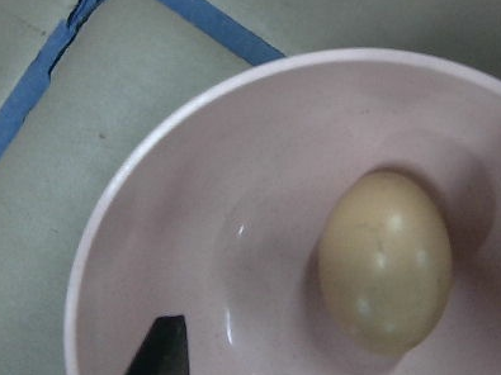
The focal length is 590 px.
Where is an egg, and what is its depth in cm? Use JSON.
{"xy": [384, 259], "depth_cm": 17.6}
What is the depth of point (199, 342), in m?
0.198
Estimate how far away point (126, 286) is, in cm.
16.9
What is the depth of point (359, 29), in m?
0.213
